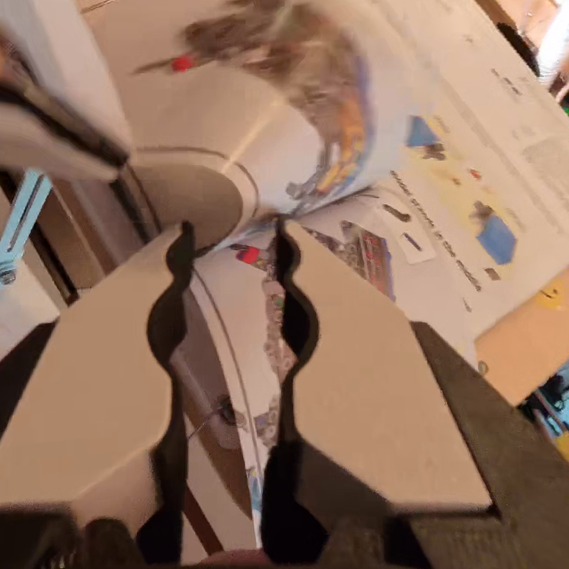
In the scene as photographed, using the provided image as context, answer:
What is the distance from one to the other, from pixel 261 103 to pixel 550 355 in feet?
0.712

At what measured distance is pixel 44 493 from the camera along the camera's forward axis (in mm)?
61

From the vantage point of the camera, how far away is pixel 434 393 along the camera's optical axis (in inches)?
3.25

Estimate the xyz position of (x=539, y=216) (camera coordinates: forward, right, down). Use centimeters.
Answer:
(31.3, 15.3, -4.2)

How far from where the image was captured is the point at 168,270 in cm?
10.6

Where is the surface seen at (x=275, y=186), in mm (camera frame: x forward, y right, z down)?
(158, -4, -32)

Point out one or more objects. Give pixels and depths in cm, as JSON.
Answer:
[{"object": "booklet page", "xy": [282, 100], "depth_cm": 16.3}]

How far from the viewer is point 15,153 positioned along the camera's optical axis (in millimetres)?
90

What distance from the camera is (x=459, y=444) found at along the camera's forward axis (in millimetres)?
74

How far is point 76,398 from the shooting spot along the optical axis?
0.075m

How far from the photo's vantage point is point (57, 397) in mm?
74

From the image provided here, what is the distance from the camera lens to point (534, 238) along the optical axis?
11.86 inches
